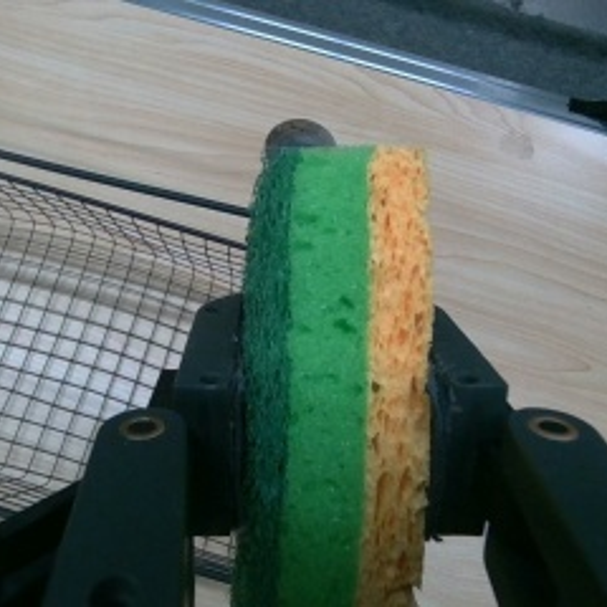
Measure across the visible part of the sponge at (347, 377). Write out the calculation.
Actual span ~ 2.5 cm
Edge pixels: (246, 374), (423, 380)
Span in pixels = sqrt((423 - 246)**2 + (380 - 374)**2) = 177 px
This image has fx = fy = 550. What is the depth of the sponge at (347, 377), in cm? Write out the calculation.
Distance = focal length * actual span / span in pixels = 550 * 2.5 / 177 = 7.8 cm
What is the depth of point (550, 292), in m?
0.349
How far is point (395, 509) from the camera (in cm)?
7.3
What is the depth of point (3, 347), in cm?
31.8
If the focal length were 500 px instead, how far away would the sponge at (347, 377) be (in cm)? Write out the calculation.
Distance = focal length * actual span / span in pixels = 500 * 2.5 / 177 = 7.1 cm
